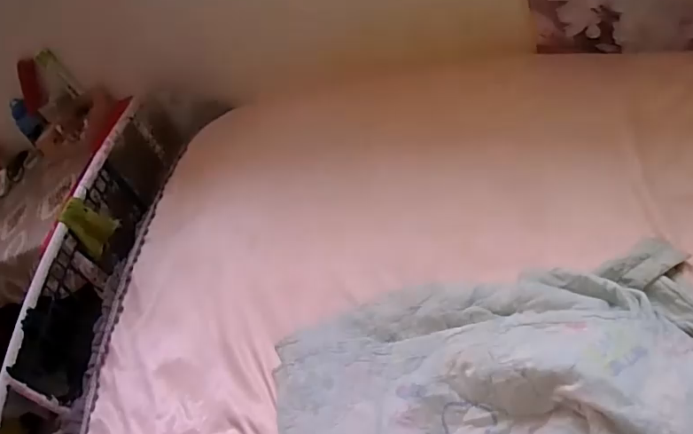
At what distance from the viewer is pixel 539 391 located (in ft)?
2.355

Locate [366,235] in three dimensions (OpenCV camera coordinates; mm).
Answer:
(44, 41, 1166)

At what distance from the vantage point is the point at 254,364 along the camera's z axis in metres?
1.069

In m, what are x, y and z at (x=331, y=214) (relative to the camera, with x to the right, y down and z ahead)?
(-0.034, -0.006, 1.253)

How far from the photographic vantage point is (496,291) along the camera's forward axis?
2.946 ft

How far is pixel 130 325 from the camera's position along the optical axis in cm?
129.9

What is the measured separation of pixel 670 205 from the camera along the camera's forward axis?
92.4 centimetres

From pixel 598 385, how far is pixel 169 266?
3.559 ft

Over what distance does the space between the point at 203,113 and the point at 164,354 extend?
0.828 meters

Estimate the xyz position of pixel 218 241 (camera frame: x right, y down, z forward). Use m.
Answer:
(-0.321, 0.045, 1.334)

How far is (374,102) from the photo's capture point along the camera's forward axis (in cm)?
145.3

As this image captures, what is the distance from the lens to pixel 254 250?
1272mm

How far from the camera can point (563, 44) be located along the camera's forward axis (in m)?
1.301

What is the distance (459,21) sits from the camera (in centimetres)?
134.3

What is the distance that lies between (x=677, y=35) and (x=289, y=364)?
116.6 centimetres
